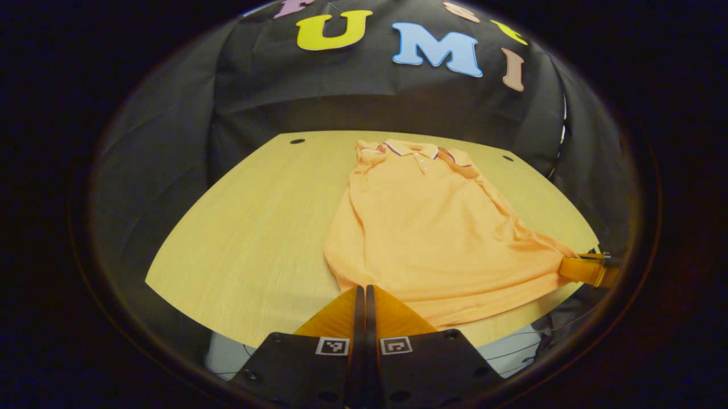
How far is the point at column 395, row 241 from where the picture was taken? Measure in millimetres. Just the number.
Answer: 233
what is distance of the point at column 400, row 250 to the camera
Measure in millimetres. Just the number.
Answer: 221
Which sits in front relative to the camera, the point at column 225, row 295 or the point at column 407, row 200?
Answer: point at column 225, row 295
camera to the point at column 447, row 175 distance pls
Measure in millimetres. Just the number.
Answer: 379
Given the point at column 329, row 176 and the point at column 463, row 250, return the one farther from the camera.
Answer: point at column 329, row 176
How far would I have to move to get from the point at column 447, row 175 to the point at column 463, row 250 in a straight line? Measure in millimetres. Just the number.
Answer: 231
